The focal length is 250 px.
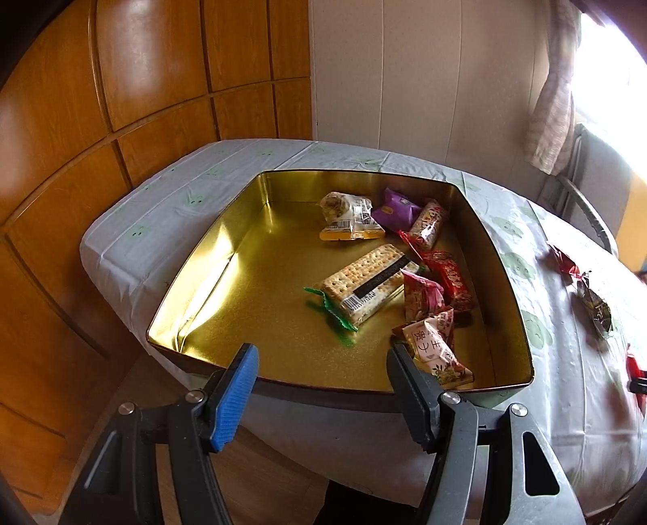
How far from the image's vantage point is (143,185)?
1.536 ft

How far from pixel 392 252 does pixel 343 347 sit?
10.7 centimetres

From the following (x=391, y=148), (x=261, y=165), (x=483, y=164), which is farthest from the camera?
(x=391, y=148)

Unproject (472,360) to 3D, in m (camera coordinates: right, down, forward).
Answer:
(0.126, 0.066, 0.172)

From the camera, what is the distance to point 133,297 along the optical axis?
23.7 centimetres

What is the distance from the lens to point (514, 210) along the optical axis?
343 millimetres

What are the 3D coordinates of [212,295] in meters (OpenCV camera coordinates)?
(-0.107, 0.014, 0.231)

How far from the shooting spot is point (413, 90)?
36.21 inches

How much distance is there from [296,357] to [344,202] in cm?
17.5

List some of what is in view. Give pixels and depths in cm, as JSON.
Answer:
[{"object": "tin", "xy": [495, 306], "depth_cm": 17.8}, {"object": "cracker pack", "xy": [370, 282], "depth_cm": 21.1}]

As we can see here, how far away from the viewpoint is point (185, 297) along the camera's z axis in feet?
0.65

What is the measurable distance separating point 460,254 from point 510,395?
0.18 metres

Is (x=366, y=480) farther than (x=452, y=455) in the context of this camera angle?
Yes

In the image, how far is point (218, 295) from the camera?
0.23 meters

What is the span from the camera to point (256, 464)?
530 millimetres

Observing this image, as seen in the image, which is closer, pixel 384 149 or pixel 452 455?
pixel 452 455

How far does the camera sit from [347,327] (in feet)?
0.62

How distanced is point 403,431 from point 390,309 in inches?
4.22
